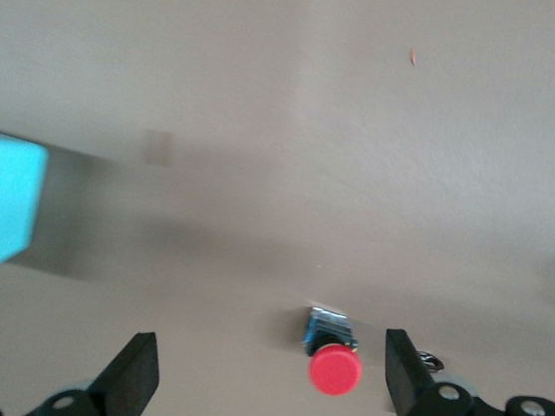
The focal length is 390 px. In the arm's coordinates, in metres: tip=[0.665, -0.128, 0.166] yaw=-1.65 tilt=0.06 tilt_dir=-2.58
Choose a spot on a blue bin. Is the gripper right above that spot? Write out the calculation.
Blue bin: pixel (10, 164)
Going straight down, the gripper lands at: (279, 239)
Gap right in the image ≈ -0.197 m
Gap up in the image ≈ 0.071 m
Image right, in the arm's axes = (cos(yaw), sin(yaw)) = (cos(-1.65), sin(-1.65)) = (-0.079, -0.997)
Image up, in the arm's axes = (-sin(yaw), cos(yaw)) = (0.997, -0.079)
Move = gap right * image right + gap up * image up = -0.197 * (-0.079, -0.997) + 0.071 * (0.997, -0.079) = (0.086, 0.191) m
Goal = tip + move = (0.665, -0.128) + (0.086, 0.191) = (0.751, 0.063) m
Length of the move = sqrt(0.086^2 + 0.191^2) = 0.209 m
Lined up (within 0.02 m)? 0.209 >= 0.02, so no
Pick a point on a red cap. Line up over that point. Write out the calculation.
Red cap: pixel (336, 364)
Going straight down, the gripper lands at: (279, 239)
Gap right in the image ≈ 0.040 m
Gap up in the image ≈ -0.072 m
Image right, in the arm's axes = (cos(yaw), sin(yaw)) = (cos(-1.65), sin(-1.65)) = (-0.079, -0.997)
Image up, in the arm's axes = (-sin(yaw), cos(yaw)) = (0.997, -0.079)
Move = gap right * image right + gap up * image up = 0.040 * (-0.079, -0.997) + (-0.072) * (0.997, -0.079) = (-0.075, -0.034) m
Goal = tip + move = (0.665, -0.128) + (-0.075, -0.034) = (0.590, -0.162) m
Length of the move = sqrt((-0.075)^2 + (-0.034)^2) = 0.082 m
Lined up to begin with (within 0.02 m)? 0.082 >= 0.02, so no
